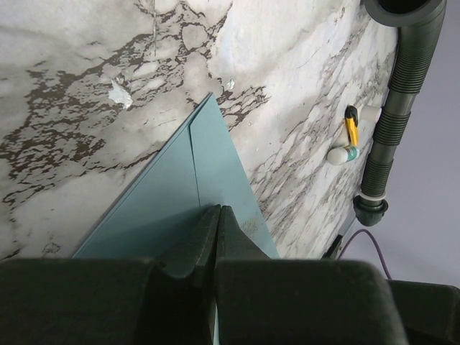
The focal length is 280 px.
Query: How much distance separates the camera from the black ribbed hose at x=417, y=19 (centimetres)? Return JSON.
Result: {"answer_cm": 20.8}
Query: Lateral offset, tool tip to the black ribbed hose at x=417, y=19 (centimetres)? Return JSON. Positive means right.
Result: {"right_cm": 14.5}
